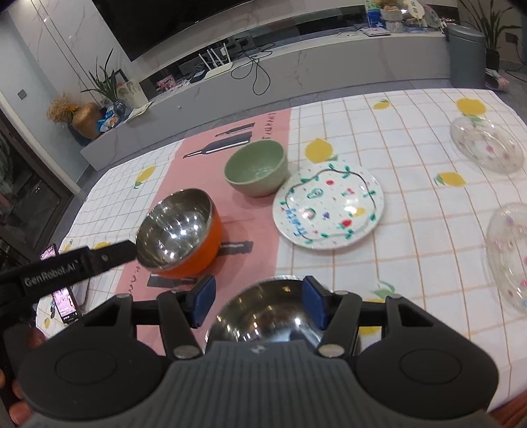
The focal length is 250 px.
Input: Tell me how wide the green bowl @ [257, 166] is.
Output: 9.6 cm or so.
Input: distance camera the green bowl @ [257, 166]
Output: Its depth is about 39.4 cm.
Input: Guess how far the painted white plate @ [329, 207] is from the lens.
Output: Around 31.4 cm.
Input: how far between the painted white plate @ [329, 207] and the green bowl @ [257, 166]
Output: It comes to 14.3 cm.
